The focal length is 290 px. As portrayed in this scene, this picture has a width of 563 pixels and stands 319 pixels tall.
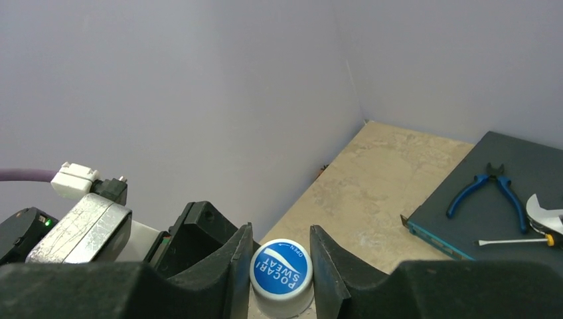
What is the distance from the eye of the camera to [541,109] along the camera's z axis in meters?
0.53

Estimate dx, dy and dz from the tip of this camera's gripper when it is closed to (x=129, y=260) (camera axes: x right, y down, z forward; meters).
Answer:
(-0.097, 0.025, 0.034)

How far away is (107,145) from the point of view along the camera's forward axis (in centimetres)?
50.0

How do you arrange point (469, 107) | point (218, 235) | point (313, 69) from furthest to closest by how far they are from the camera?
1. point (313, 69)
2. point (469, 107)
3. point (218, 235)

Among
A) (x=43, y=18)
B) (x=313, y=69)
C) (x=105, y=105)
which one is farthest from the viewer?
(x=313, y=69)

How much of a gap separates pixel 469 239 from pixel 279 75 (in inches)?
19.91

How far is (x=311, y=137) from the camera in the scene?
2.597 ft

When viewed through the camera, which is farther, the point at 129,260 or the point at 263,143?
the point at 263,143

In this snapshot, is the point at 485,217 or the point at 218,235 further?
the point at 485,217

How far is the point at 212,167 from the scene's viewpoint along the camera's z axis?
637 millimetres

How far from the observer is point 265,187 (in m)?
0.75

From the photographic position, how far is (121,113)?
49.9cm

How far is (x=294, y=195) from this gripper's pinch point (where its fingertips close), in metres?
0.67

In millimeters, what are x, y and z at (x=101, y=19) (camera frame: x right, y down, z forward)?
(-288, -223, 443)

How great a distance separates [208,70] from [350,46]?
38.8 cm

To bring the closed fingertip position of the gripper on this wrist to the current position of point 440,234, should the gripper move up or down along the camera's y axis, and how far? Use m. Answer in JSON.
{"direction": "down", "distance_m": 0.096}

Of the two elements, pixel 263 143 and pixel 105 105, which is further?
pixel 263 143

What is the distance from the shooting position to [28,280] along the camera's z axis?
0.03m

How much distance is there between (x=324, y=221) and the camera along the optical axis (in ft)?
2.31

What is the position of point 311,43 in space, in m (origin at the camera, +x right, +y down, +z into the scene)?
(0.060, -0.289, 0.698)

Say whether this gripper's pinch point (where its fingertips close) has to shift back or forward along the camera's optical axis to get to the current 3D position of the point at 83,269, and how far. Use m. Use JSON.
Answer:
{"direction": "back", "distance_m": 0.112}

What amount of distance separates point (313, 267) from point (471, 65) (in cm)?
62.7

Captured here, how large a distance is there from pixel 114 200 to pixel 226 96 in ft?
1.57

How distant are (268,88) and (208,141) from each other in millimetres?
184

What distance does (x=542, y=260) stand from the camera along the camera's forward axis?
0.43 metres

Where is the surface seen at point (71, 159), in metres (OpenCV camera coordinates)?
(-0.357, -0.006, 0.473)

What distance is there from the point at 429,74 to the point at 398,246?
386 millimetres
